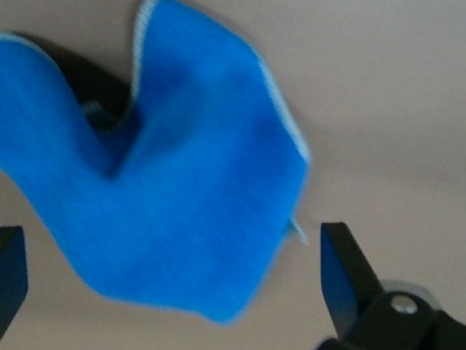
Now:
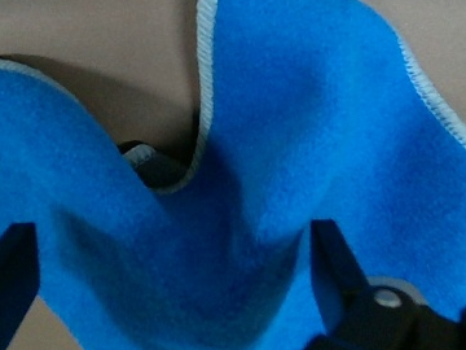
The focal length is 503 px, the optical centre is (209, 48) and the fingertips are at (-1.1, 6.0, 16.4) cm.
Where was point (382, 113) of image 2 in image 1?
[243, 105]
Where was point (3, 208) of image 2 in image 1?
[3, 124]
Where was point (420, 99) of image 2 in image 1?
[267, 99]
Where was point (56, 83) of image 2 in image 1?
[47, 55]
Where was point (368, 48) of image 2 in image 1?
[236, 65]
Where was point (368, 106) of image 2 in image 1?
[233, 100]
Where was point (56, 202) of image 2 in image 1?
[36, 125]
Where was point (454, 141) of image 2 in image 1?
[285, 131]
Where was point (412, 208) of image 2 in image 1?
[252, 166]
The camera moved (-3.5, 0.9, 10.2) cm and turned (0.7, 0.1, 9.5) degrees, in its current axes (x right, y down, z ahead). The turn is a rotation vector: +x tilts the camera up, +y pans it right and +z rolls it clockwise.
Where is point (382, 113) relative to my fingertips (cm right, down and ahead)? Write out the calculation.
In image 1: (243, 105)
Lens distortion: small
Corrected for the turn = (243, 105) rotated by (-0.7, -0.1, -9.5) degrees = (252, 105)
Disparity in x = 252 − 382 = -130 px
Pixels from centre = 252 − 209 = 43 px
Depth = (focal length × move right − pixels from centre × move ahead) ÷ disparity = (503 × (-3.5) − 43 × 10.2) ÷ (-130) = (-1760.5 − 438.6) ÷ (-130) = -2199.1 ÷ (-130) = 16.9 cm
Right of the camera = (x − centre x) × depth ÷ focal length = (382 − 209) × 16.9 ÷ 503 = 5.8 cm
Down from the camera = (y − centre y) × depth ÷ focal length = (113 − 48) × 16.9 ÷ 503 = 2.2 cm
From the fingertips = (right, down, depth) − fingertips = (5.8, 2.2, 16.9) − (-1.1, 6.0, 16.4) = (6.9, -3.8, 0.5) cm
Would the fingertips close on that exact spot? no
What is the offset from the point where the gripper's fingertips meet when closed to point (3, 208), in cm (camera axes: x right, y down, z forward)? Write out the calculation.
In image 1: (3, 124)
Lens distortion: small
Corrected for the turn = (3, 124) rotated by (-0.7, -0.1, -9.5) degrees = (17, 163)
Disparity in y = 163 − 208 = -45 px
Pixels from centre = 163 − 48 = 115 px
Depth = (focal length × move down − pixels from centre × move ahead) ÷ disparity = (503 × 0.9 − 115 × 10.2) ÷ (-45) = (452.7 − 1173) ÷ (-45) = -720.3 ÷ (-45) = 16.0 cm
Right of the camera = (x − centre x) × depth ÷ focal length = (3 − 209) × 16.0 ÷ 503 = -6.6 cm
Down from the camera = (y − centre y) × depth ÷ focal length = (208 − 48) × 16.0 ÷ 503 = 5.1 cm
From the fingertips = (right, down, depth) − fingertips = (-6.6, 5.1, 16.0) − (-1.1, 6.0, 16.4) = (-5.5, -0.9, -0.4) cm
Would the fingertips close on that exact spot? no
